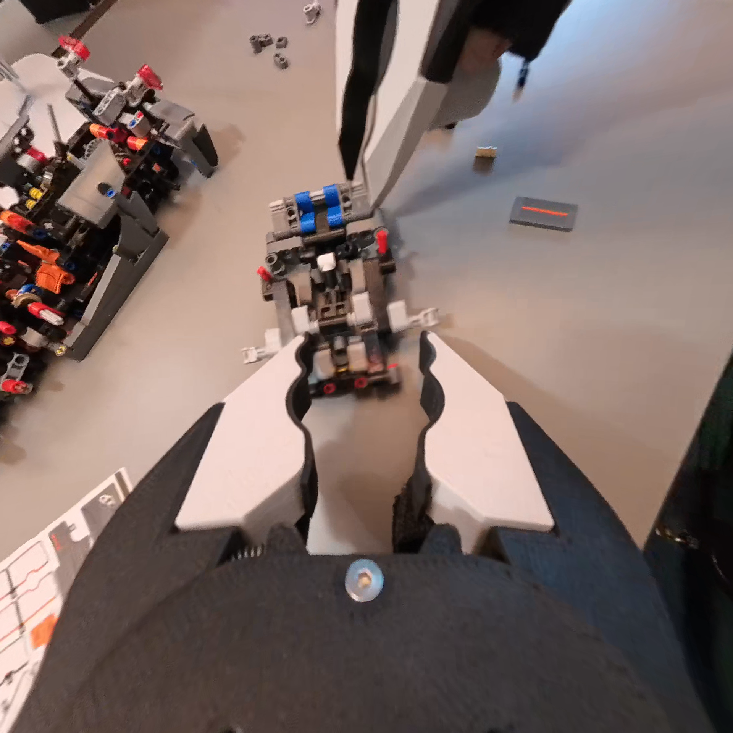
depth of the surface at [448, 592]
4.8 cm
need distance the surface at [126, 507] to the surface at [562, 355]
17.6 cm
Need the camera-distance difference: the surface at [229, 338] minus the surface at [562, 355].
3.5 cm
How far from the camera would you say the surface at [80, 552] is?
16.7 cm
